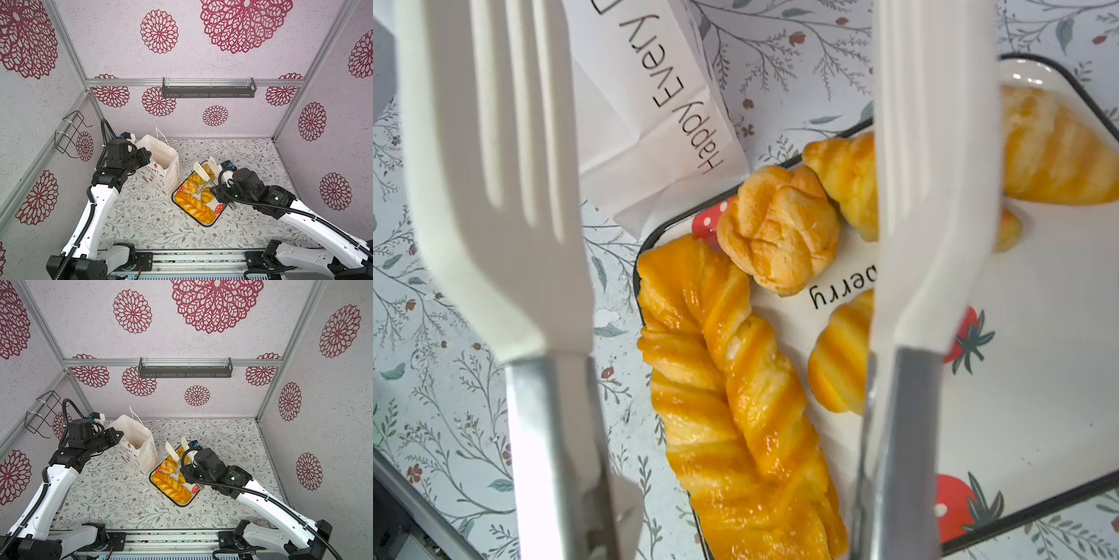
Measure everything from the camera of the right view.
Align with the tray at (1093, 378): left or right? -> Right
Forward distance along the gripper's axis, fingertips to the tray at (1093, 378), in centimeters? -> 16.6 centimeters
